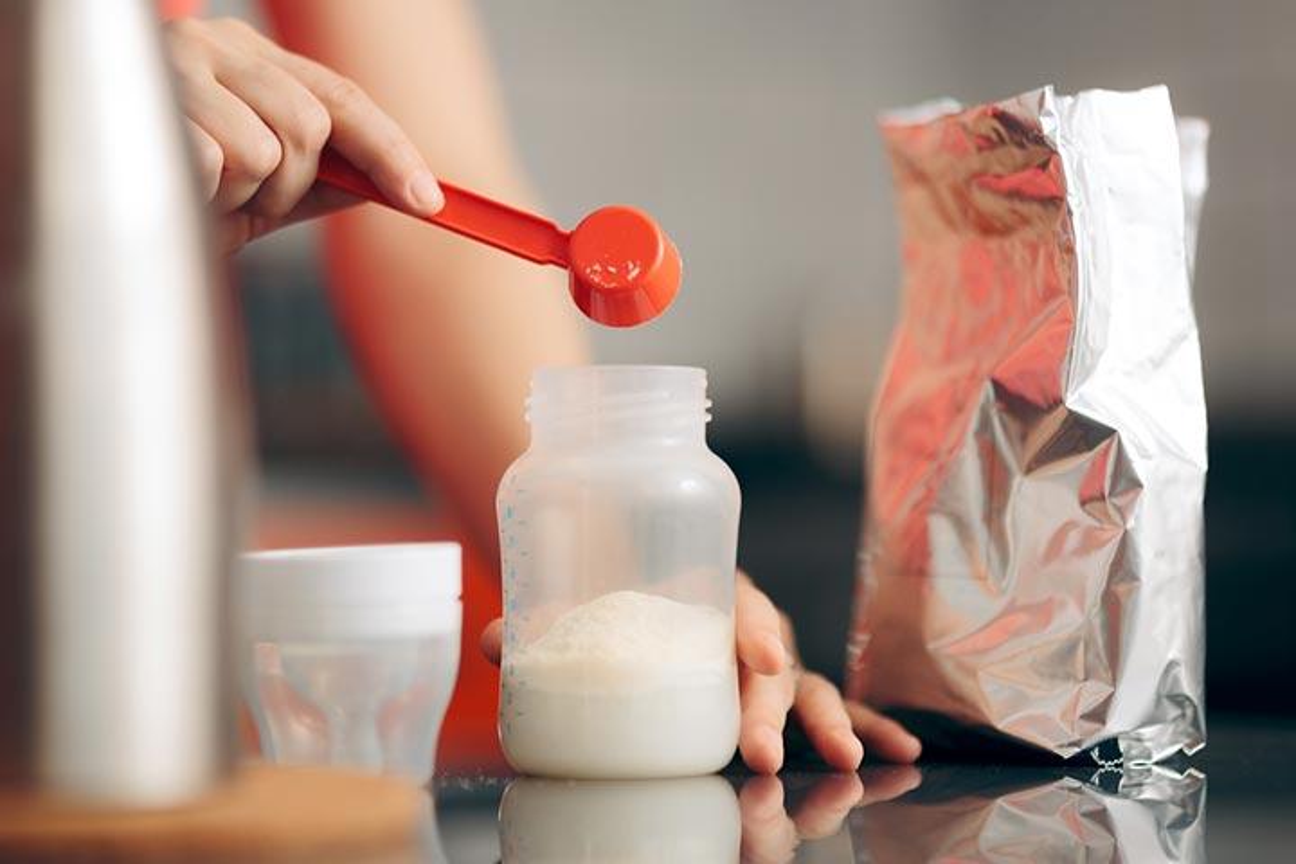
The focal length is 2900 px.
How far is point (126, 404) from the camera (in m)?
0.576
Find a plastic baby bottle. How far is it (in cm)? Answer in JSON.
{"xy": [618, 578], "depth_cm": 84.8}
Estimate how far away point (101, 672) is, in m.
0.570
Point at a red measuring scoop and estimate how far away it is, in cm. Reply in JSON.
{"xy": [593, 251], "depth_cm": 83.0}
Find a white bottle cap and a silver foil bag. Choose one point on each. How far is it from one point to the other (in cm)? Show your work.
White bottle cap: pixel (350, 591), depth ≈ 79.5 cm
Silver foil bag: pixel (1041, 432), depth ≈ 88.0 cm
Offset in the image plane ≈ 20.6 cm
Depth offset = 88.0 - 79.5 = 8.5 cm
Distance = √(offset in the image plane² + depth offset²) = √(20.6² + 8.5²) = 22.3 cm
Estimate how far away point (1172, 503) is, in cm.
87.9
